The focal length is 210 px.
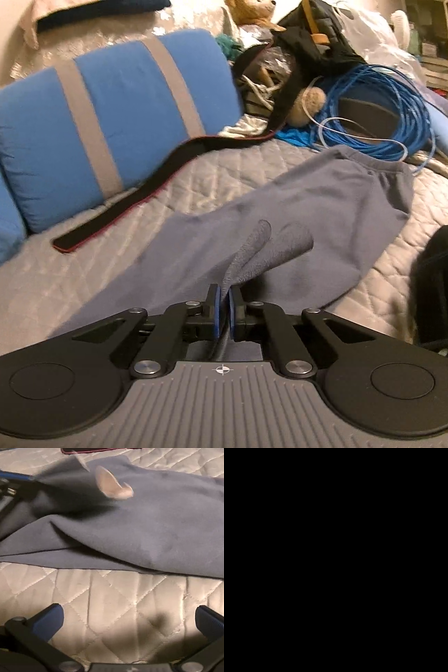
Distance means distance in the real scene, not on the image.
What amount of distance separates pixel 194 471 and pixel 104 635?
329mm

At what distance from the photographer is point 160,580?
205mm

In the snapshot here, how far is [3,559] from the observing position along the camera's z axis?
0.772 feet

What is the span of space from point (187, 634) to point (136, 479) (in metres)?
0.237

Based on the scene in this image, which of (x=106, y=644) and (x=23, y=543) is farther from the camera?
(x=23, y=543)

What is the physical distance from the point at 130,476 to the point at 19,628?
29.0 cm

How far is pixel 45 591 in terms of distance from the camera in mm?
209

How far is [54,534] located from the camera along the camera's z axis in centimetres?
22.5

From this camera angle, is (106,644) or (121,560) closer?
(106,644)

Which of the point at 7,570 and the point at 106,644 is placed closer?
the point at 106,644

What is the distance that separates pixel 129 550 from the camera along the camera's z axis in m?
0.205

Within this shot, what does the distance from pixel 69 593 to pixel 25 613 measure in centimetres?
5.0

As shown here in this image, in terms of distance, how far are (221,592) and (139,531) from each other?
0.353 feet

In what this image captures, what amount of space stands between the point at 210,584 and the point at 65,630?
14.8 centimetres

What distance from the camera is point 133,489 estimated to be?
0.959 ft

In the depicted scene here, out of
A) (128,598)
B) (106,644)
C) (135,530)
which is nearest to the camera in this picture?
(106,644)

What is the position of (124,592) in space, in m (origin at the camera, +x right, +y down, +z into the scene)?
(0.012, 0.031, 0.202)

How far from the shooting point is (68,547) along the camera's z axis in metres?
0.230

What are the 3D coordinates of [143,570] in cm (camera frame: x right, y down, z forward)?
(3.2, 1.1, 21.2)

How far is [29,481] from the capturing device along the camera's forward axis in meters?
0.186

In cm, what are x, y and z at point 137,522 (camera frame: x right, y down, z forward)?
(2.9, -4.3, 23.7)

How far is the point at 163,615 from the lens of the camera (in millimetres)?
185

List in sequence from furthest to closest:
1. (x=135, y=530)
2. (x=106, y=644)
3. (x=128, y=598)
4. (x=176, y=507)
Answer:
1. (x=176, y=507)
2. (x=135, y=530)
3. (x=128, y=598)
4. (x=106, y=644)
